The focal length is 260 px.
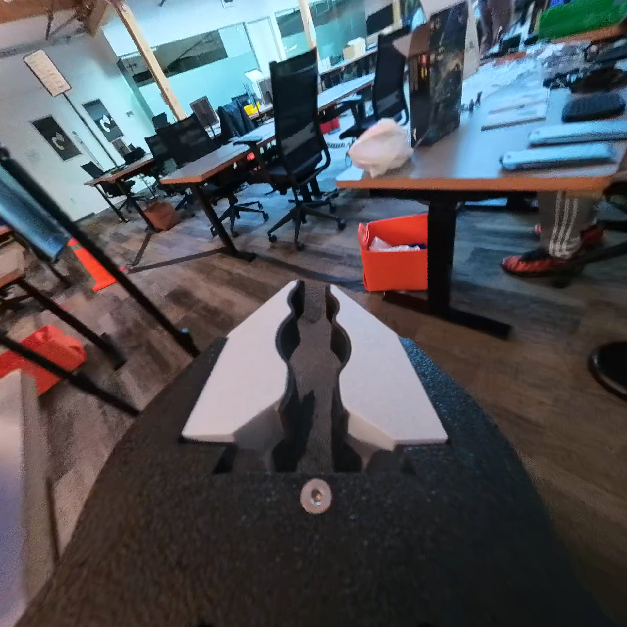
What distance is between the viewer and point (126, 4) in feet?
15.638

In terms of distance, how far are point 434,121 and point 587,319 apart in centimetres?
95.7

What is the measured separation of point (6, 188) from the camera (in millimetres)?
421

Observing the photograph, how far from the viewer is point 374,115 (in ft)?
7.218

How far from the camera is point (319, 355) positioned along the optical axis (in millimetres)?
1310

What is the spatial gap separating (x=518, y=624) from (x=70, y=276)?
491.8cm

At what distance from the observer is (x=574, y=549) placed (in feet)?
2.113

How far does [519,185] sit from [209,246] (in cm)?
274.1

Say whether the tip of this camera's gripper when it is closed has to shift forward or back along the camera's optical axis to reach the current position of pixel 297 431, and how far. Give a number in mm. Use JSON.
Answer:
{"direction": "forward", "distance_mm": 914}

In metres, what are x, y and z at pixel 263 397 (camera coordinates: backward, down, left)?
(-0.073, 0.023, 0.014)

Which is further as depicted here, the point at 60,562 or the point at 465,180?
the point at 465,180

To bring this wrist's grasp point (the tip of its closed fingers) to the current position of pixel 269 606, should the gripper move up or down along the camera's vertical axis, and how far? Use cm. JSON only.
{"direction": "down", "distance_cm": 5.7}

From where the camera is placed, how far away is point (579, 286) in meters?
1.141

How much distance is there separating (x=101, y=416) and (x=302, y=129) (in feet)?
7.057

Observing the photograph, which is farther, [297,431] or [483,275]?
[483,275]

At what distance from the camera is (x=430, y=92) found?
2.844 ft

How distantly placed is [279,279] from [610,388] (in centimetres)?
168.2

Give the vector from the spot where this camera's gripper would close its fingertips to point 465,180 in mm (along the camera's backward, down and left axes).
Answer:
(-567, -350, -417)

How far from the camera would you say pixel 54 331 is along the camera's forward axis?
186.5 cm

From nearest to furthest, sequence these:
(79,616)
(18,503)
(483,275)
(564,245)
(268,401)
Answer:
(79,616), (268,401), (18,503), (564,245), (483,275)

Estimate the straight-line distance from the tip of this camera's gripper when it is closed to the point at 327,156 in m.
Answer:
2.168

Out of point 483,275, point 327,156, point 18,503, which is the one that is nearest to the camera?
point 18,503

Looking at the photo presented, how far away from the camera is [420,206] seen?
202.0 cm

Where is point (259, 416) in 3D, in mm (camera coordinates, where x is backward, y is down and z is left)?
(-68, 27, 14)

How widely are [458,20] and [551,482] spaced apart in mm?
1414

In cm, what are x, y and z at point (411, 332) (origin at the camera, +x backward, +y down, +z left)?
(-123.9, 9.0, -46.2)

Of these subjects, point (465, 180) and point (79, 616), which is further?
point (465, 180)
